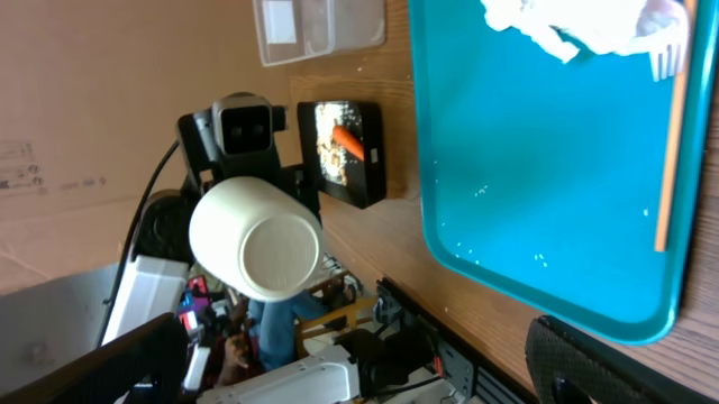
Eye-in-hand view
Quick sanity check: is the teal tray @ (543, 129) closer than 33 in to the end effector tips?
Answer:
yes
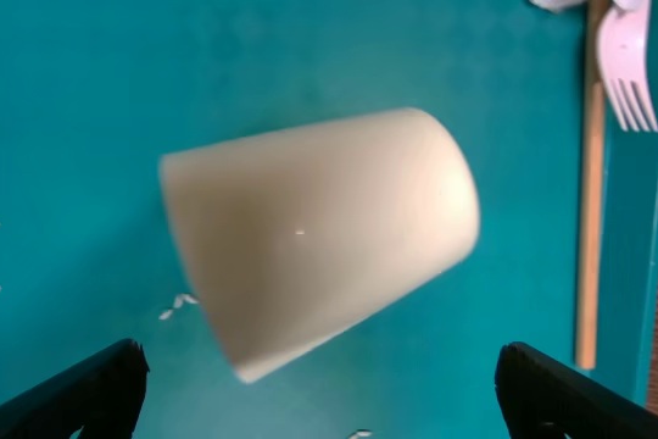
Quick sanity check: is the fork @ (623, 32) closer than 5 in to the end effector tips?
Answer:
no
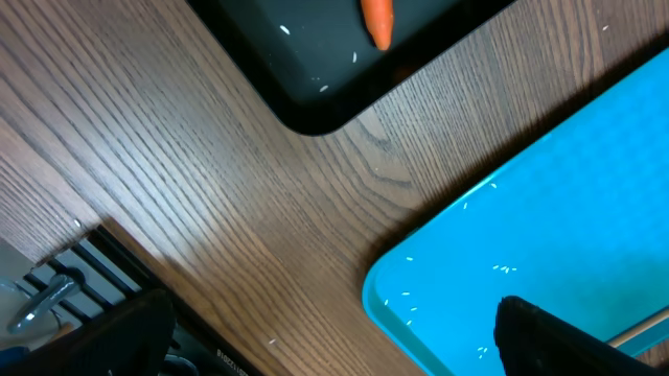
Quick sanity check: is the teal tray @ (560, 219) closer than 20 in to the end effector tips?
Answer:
yes
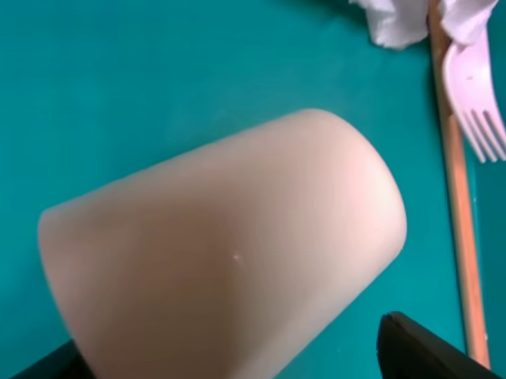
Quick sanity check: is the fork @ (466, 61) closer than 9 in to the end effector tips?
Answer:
yes
